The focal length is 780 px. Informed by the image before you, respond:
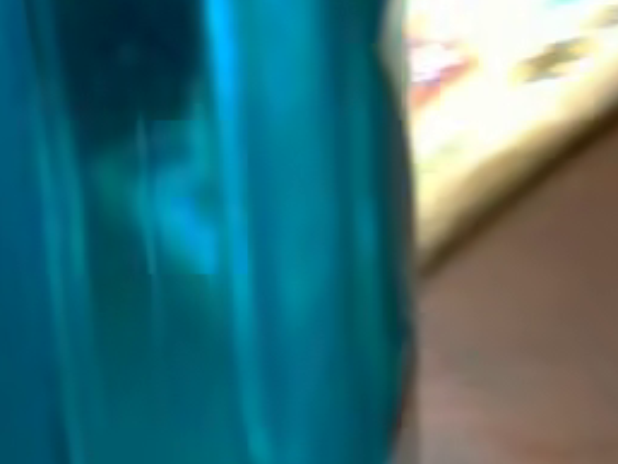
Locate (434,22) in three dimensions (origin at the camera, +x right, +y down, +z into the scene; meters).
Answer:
(0.041, -0.071, 0.277)

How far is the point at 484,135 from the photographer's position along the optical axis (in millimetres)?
269

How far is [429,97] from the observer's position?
0.27 m

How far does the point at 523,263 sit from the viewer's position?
28.4cm

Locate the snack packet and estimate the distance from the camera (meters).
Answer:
[556,6], 0.272 meters

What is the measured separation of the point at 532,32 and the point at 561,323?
0.10 metres

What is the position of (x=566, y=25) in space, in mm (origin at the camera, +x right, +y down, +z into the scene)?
(81, -67, 271)

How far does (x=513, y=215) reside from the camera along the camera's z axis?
290mm

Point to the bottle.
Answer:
[102,222]

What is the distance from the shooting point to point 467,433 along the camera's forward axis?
10.89 inches

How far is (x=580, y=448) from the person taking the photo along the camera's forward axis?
0.26 meters

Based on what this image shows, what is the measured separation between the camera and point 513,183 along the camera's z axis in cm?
28.3

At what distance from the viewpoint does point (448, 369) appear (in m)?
0.28
